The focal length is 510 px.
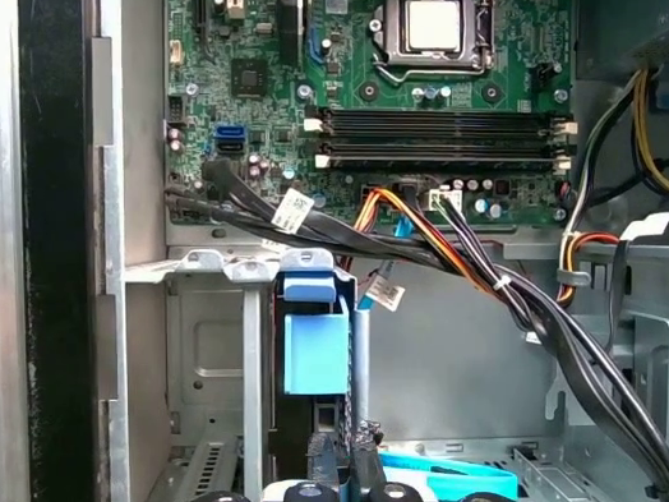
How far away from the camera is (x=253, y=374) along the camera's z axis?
16.4 centimetres

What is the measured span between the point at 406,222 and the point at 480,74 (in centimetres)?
11.1

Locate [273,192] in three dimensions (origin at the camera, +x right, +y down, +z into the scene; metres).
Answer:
(-0.036, -0.035, 0.300)

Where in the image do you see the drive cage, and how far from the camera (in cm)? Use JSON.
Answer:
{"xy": [208, 353], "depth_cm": 31.2}

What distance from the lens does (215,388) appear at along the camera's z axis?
0.313 meters

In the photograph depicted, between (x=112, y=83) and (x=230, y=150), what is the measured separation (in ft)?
0.472

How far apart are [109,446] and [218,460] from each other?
0.142m

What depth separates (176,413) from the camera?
12.17 inches

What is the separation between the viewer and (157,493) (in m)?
0.256

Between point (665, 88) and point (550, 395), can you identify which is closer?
point (550, 395)

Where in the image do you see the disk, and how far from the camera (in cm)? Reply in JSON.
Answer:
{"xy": [314, 353], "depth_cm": 16.4}

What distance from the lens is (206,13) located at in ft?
0.959

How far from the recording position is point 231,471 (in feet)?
0.874

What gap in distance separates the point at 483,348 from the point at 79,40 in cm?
28.7

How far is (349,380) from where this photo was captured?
172 mm

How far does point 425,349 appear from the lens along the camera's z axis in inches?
13.04

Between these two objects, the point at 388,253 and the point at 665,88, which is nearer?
the point at 388,253

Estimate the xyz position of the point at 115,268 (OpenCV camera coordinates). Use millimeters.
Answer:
(-65, 5, 147)

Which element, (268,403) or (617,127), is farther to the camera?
(617,127)
